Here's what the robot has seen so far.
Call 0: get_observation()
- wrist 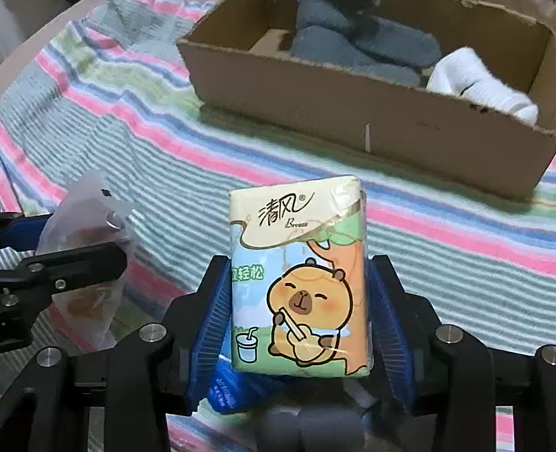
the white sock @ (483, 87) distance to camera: 7.3 in.
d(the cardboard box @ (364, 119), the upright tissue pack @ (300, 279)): 5.1 in.
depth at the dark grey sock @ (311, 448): 5.5 in.
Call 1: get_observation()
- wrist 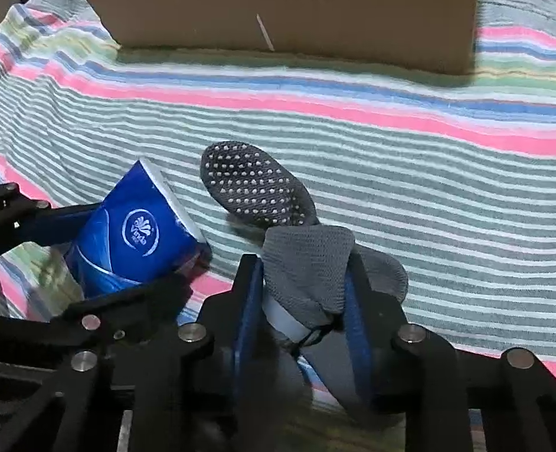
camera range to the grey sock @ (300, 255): 4.6 in.
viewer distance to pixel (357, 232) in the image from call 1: 5.3 in.
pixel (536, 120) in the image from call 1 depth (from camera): 5.0 in.
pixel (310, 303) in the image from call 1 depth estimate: 4.5 in.
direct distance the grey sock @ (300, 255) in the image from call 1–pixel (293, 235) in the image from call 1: 0.3 in.
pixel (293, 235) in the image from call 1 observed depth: 4.7 in.
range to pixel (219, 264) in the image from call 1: 5.7 in.
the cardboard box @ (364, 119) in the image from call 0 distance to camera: 7.9 in.
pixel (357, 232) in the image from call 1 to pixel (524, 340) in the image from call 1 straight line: 3.0 in.
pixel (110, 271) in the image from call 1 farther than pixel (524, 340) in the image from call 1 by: 1.3 in.
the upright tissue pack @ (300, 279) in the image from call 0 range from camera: 4.2 in.
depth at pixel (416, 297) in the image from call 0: 3.6 in.
